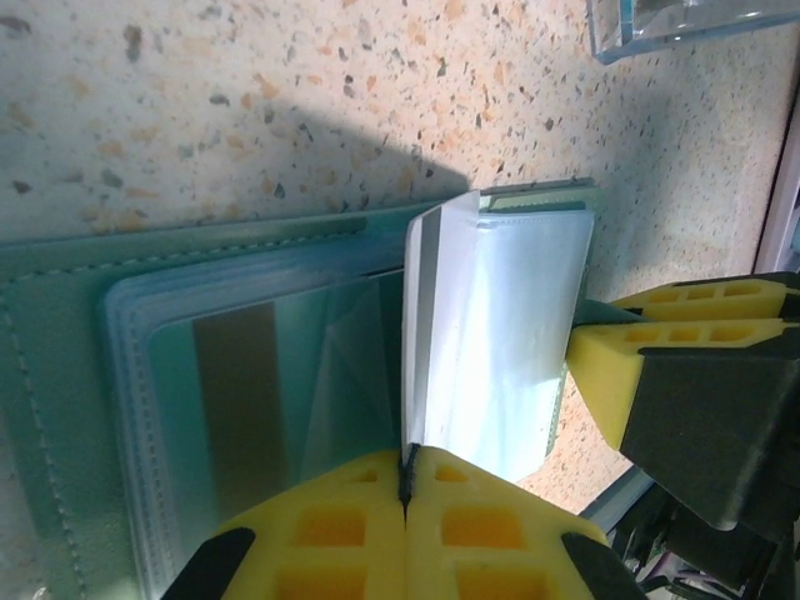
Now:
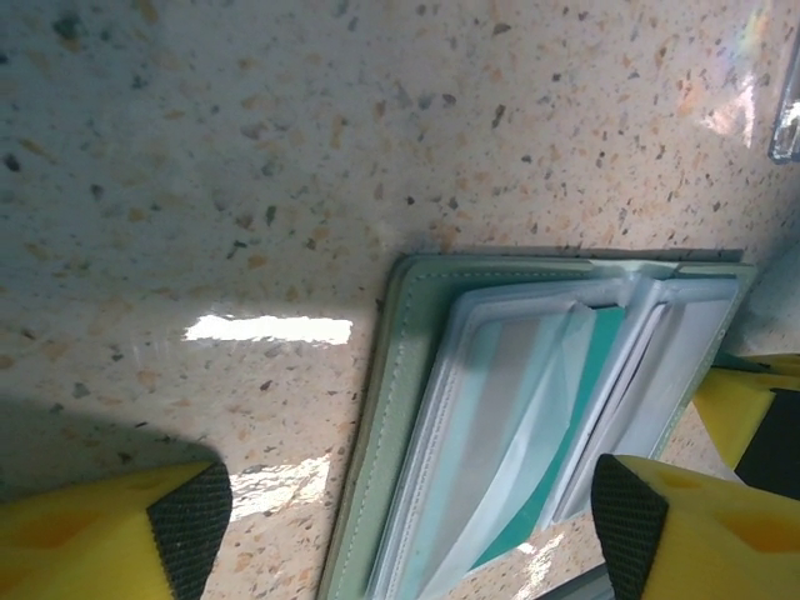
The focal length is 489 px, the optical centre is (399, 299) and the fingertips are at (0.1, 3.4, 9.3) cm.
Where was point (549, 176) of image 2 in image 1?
[271, 119]
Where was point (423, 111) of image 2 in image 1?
out of view
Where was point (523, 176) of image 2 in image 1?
[224, 125]
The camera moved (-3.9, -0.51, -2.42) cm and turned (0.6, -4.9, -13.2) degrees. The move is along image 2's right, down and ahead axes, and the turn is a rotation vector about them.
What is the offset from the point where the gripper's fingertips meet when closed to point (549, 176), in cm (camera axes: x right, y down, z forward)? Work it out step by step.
Match in image 1: (271, 119)
Lens distortion: small
Corrected for the turn = (271, 119) rotated by (-0.6, 4.9, 13.2) degrees = (358, 108)
Disparity in x = 358 - 549 = -191 px
Pixels from centre = 358 - 399 = -41 px
Depth = (focal length × move right - pixels from centre × move ahead) / disparity = (489 × (-3.9) - (-41) × (-2.42)) / (-191) = (-1907.1 - 99.22) / (-191) = -2006.32 / (-191) = 10.5 cm
Right of the camera = (x - centre x) × depth / focal length = (549 - 399) × 10.5 / 489 = 3.2 cm
Down from the camera = (y - centre y) × depth / focal length = (176 - 299) × 10.5 / 489 = -2.6 cm
From the fingertips = (right, down, depth) - fingertips = (3.2, -2.6, 10.5) - (0.1, 3.4, 9.3) = (3.1, -6.0, 1.2) cm
Is that point where the fingertips would close? no
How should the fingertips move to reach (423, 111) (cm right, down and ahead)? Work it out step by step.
Match in image 1: out of view, so can't triangulate
Depth by eye ≈ 8.1 cm
Right of the camera = (x - centre x) × depth / focal length = (423 - 399) × 8.1 / 489 = 0.4 cm
Down from the camera = (y - centre y) × depth / focal length = (111 - 299) × 8.1 / 489 = -3.1 cm
From the fingertips = (right, down, depth) - fingertips = (0.4, -3.1, 8.1) - (0.1, 3.4, 9.3) = (0.3, -6.5, -1.2) cm
Is that point where the fingertips would close? no
